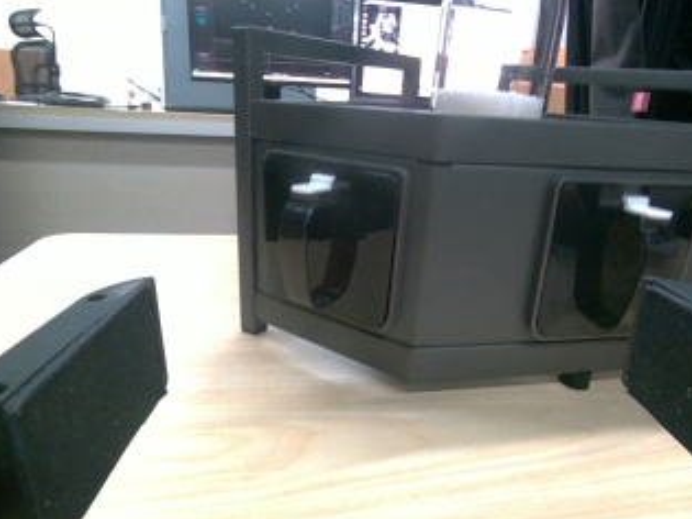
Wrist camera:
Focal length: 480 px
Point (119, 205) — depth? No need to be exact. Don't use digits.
five feet
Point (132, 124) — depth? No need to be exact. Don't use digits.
five feet
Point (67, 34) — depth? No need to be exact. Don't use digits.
nine feet
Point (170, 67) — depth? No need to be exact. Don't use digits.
six feet
